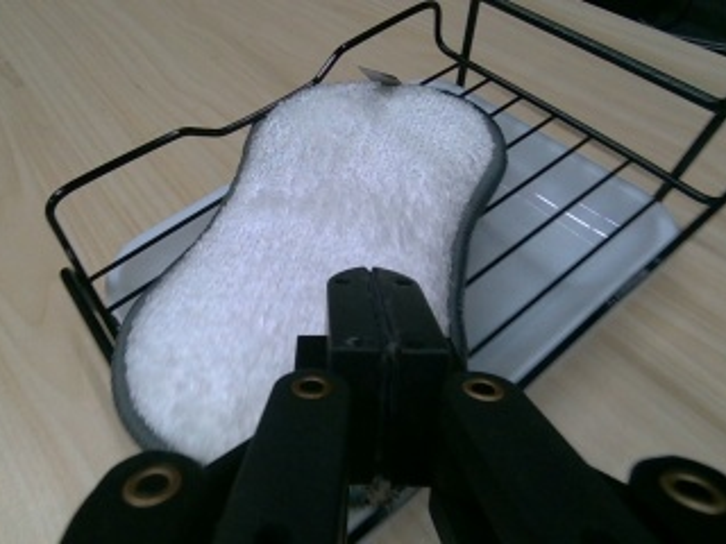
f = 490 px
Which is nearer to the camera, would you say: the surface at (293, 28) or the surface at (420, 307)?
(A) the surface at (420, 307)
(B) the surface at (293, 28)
(A)
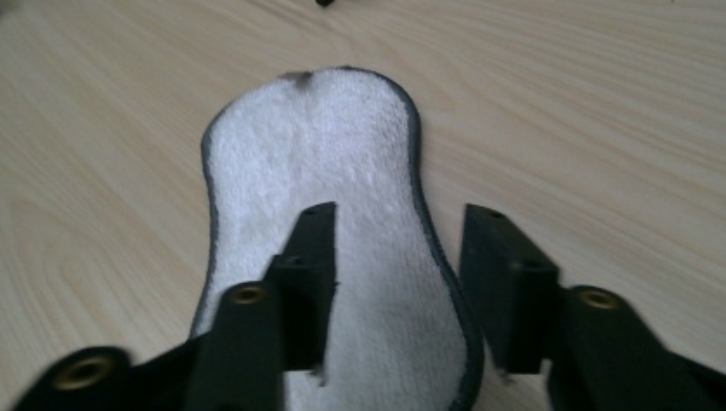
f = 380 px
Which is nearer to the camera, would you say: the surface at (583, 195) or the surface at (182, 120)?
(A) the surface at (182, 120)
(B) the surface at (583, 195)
(B)
